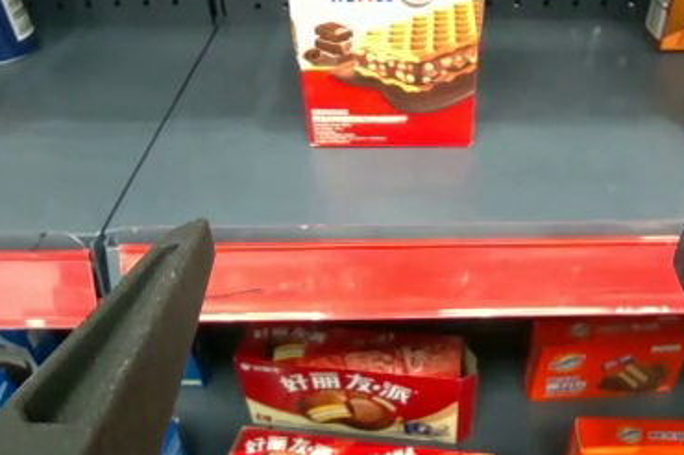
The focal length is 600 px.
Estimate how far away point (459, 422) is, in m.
0.650
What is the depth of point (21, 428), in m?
0.073
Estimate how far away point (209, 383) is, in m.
0.726
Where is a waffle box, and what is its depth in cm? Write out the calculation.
Pixel: (385, 30)
Opposite edges: (294, 37), (479, 37)
Size in the image = 479 - 294 = 185 px
True size ≈ 10.8 cm
Depth = focal length × true size / size in the image = 600 × 10.8 / 185 = 35.0 cm
